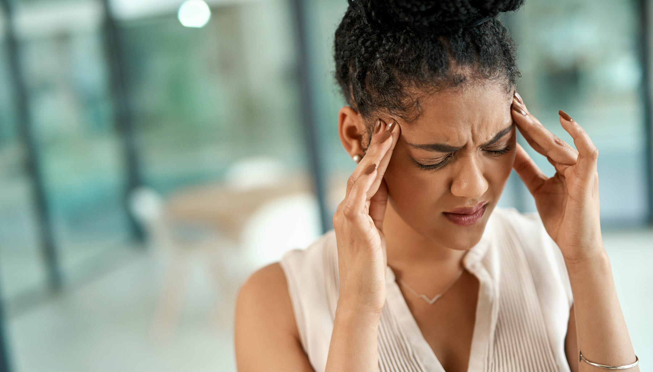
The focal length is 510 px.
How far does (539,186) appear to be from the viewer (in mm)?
1061

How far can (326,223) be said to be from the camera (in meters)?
3.35

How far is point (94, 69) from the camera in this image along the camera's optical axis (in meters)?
3.97

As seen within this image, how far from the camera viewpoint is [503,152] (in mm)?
928

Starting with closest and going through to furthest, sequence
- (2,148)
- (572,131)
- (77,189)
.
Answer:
(572,131)
(2,148)
(77,189)

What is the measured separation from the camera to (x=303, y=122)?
126 inches

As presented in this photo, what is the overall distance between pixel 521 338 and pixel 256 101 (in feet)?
10.1

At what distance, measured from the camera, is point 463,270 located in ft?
3.78

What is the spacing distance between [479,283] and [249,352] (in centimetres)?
51

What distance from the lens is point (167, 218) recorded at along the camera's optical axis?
10.5 ft

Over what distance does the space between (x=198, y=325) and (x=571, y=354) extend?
2491 millimetres

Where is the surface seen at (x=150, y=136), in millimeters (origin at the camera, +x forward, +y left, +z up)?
(4223, 1465, 409)

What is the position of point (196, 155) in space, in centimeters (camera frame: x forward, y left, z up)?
(395, 101, 24)

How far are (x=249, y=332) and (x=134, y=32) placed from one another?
3.55m

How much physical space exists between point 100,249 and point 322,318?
3416 millimetres

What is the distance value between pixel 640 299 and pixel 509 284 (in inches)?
85.0

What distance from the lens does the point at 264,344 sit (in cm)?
103

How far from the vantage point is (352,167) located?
11.4ft

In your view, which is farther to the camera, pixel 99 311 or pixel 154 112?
pixel 154 112

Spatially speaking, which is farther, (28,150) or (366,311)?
(28,150)

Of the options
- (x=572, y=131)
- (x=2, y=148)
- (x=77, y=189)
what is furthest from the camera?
(x=77, y=189)

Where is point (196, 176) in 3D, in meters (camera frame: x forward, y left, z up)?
(3.92, 1.00, 0.08)

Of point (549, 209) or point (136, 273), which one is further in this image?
point (136, 273)
